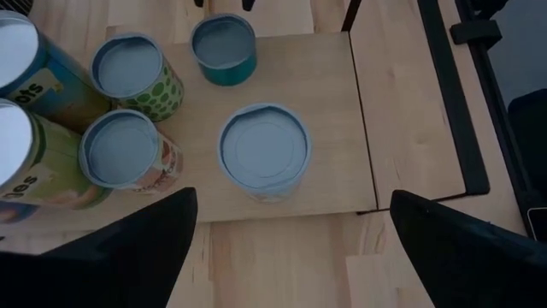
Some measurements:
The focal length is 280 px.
Suppose each object is pasted where the other one was. Is the teal-sided can at pixel (44,79) now to the right or left of the teal tuna can at pixel (223,39)? -> right
If the teal tuna can at pixel (223,39) were stacked directly on top of the teal-sided can at pixel (44,79), which way would the teal tuna can at pixel (223,39) have to shift sideways in the image: left or right? -> left
